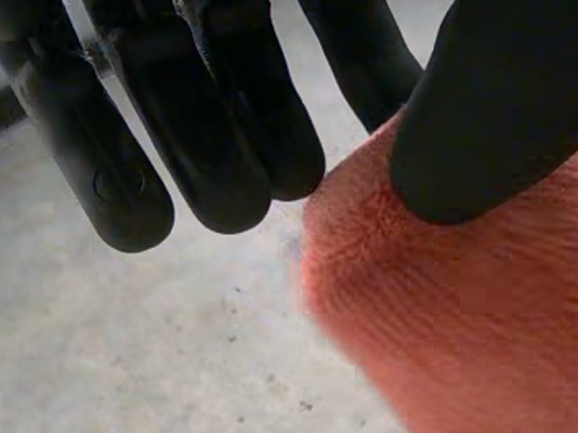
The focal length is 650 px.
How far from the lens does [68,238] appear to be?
3.193 ft

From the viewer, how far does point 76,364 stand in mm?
785

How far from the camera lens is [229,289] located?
0.794 meters

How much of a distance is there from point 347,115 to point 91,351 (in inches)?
19.38

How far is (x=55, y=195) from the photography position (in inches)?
42.10

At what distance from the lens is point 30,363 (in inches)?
31.96

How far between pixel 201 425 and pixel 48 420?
20.0 cm

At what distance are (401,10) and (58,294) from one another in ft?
2.440

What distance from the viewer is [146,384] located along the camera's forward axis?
729mm

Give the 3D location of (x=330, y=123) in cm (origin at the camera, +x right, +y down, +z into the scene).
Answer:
(6.3, -13.8, 97.0)

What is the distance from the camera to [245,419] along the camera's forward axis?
0.655m

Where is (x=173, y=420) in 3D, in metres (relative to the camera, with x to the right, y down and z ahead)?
(-0.123, 0.218, 0.682)

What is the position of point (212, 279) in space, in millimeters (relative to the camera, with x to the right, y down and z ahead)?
(-96, 80, 817)

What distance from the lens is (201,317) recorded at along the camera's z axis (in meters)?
0.778

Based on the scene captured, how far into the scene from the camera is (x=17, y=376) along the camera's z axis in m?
0.803

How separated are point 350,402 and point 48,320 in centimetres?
44.7

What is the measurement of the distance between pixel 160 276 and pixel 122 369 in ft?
0.464
